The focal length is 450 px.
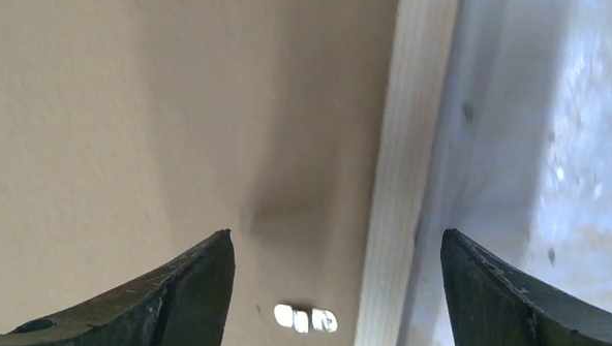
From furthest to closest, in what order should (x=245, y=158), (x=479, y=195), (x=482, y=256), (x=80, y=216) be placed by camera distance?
(x=80, y=216) → (x=245, y=158) → (x=479, y=195) → (x=482, y=256)

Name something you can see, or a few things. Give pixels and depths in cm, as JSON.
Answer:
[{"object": "backing", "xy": [119, 81], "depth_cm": 16.8}]

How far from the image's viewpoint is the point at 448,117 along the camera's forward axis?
134 mm

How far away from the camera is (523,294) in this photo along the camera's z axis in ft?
0.281

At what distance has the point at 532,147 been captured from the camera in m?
0.129

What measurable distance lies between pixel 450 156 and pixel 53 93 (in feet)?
0.490

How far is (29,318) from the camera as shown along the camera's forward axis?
0.785 ft

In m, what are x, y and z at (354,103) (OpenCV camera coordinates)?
(0.016, -0.022, 0.142)

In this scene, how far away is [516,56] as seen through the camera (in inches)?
4.78

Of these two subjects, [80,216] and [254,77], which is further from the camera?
[80,216]

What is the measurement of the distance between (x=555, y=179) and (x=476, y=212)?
26 millimetres

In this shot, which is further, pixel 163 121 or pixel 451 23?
pixel 163 121

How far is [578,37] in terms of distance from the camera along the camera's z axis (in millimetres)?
114

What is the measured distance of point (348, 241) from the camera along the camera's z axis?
0.161 m

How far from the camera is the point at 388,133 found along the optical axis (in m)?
0.142

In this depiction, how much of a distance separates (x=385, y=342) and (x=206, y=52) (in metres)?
0.127

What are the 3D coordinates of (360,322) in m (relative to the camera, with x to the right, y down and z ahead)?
(0.022, 0.059, 0.174)

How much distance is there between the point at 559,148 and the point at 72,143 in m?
0.177
